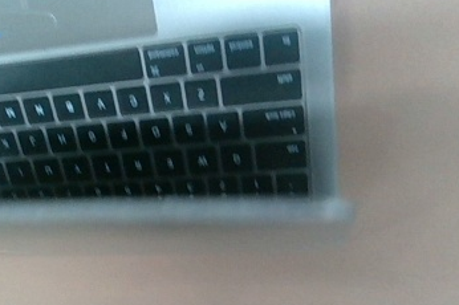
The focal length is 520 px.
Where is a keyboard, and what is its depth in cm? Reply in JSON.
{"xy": [189, 117], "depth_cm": 27.3}
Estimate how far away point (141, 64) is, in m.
0.27
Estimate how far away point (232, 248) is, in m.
0.31
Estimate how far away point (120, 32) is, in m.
0.26
